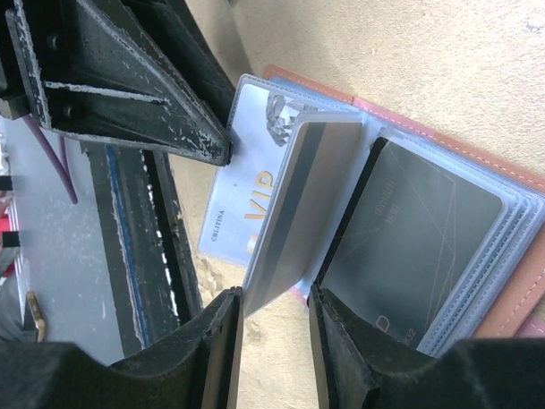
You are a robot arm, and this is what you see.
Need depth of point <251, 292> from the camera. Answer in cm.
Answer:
about 14.9cm
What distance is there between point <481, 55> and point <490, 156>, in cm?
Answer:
about 3.6cm
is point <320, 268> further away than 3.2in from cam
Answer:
yes
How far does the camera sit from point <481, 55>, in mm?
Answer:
about 135mm
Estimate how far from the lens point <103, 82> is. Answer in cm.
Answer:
about 16.6cm
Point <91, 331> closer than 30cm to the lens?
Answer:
no
